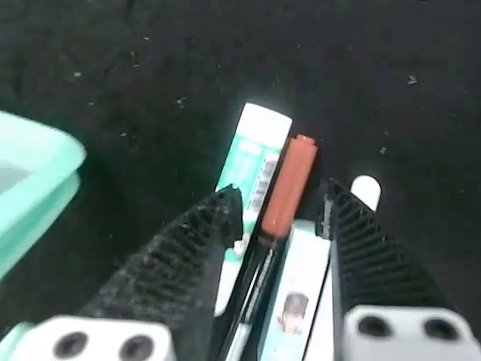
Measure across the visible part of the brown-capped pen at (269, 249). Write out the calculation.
True size ≈ 1.0 cm
Edge pixels: (257, 245), (281, 253)
Size in pixels = √((281 - 257)² + (253 - 245)²) = 25 px
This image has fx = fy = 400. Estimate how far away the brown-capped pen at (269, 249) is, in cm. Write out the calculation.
Distance = focal length · true size / size in pixels = 400 · 1.0 / 25 = 16.0 cm
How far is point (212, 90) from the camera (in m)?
0.167
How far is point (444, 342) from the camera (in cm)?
7.4
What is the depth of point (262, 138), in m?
0.154
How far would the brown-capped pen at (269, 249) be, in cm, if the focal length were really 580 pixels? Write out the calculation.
Distance = focal length · true size / size in pixels = 580 · 1.0 / 25 = 23.2 cm
